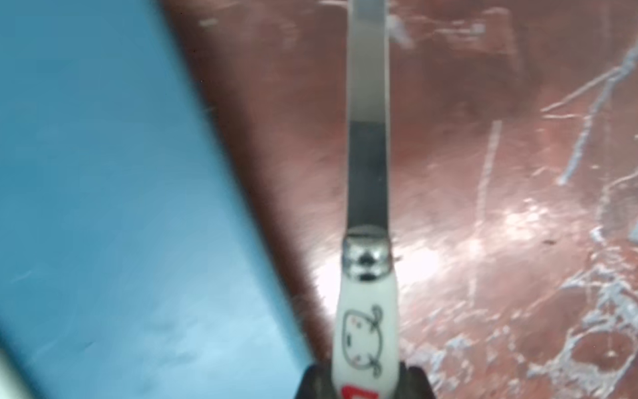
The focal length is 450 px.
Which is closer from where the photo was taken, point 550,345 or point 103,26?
point 103,26

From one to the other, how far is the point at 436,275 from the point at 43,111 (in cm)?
13.1

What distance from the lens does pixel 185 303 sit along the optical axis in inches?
6.35

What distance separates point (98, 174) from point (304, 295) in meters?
0.075

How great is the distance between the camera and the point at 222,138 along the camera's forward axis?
0.144 metres

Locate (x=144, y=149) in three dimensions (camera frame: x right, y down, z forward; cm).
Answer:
(-5.2, -1.5, 14.3)

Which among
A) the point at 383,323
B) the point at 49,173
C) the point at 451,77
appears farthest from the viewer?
the point at 49,173

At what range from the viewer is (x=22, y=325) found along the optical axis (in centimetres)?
17.1

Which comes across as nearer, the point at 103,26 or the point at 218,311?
the point at 103,26

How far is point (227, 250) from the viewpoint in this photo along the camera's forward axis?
0.500ft

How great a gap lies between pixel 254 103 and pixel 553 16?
0.302 feet

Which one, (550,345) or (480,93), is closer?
(480,93)

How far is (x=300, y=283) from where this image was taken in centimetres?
15.9

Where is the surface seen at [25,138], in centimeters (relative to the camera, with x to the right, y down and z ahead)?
(-8.8, -1.8, 14.7)

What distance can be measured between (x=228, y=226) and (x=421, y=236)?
0.204ft

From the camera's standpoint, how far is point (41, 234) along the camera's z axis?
0.158 meters

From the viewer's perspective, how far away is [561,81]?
124 mm

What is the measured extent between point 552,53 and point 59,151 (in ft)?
0.496

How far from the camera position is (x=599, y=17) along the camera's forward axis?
4.56 inches

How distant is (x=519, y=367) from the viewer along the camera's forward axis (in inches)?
6.33

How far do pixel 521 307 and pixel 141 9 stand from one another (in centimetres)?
14.8

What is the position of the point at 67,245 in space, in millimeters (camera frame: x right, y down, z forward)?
(-79, 12, 158)

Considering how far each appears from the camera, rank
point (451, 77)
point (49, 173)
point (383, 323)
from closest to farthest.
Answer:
1. point (383, 323)
2. point (451, 77)
3. point (49, 173)
